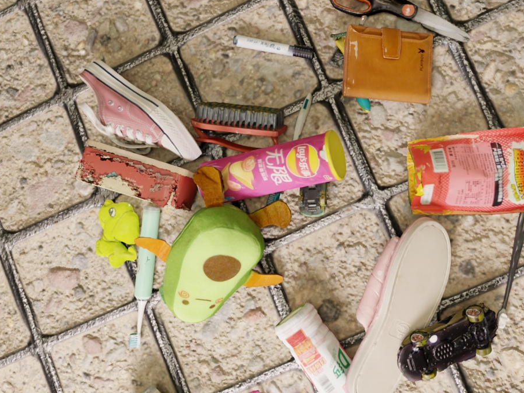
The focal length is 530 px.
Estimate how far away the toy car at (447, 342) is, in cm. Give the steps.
Edge pixels: (397, 363), (497, 320)
Physical size ≈ 15.1 cm
Apparent size = sqrt((497 - 397)^2 + (363 - 320)^2) = 109 px
Depth = focal length * physical size / apparent size = 530 * 15.1 / 109 = 73.4 cm
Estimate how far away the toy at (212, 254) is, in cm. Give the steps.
Edge pixels: (163, 275), (291, 212)
Physical size ≈ 20.6 cm
Apparent size = sqrt((291 - 163)^2 + (275 - 212)^2) = 143 px
Depth = focal length * physical size / apparent size = 530 * 20.6 / 143 = 76.3 cm
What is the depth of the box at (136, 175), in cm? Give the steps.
Edge pixels: (81, 158), (196, 194)
Physical size ≈ 18.3 cm
Apparent size = sqrt((196 - 81)^2 + (194 - 158)^2) = 121 px
Depth = focal length * physical size / apparent size = 530 * 18.3 / 121 = 80.2 cm
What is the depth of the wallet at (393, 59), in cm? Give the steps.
Edge pixels: (343, 64), (432, 64)
Physical size ≈ 13.1 cm
Apparent size = 432 - 343 = 89 px
Depth = focal length * physical size / apparent size = 530 * 13.1 / 89 = 78.0 cm
